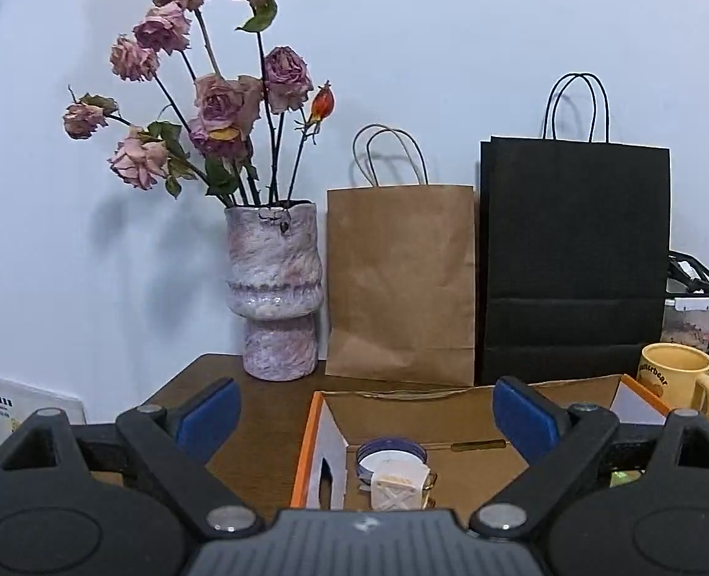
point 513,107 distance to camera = 24 inches
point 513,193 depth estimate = 21 inches
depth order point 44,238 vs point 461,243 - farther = point 44,238
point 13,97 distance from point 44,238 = 13 inches
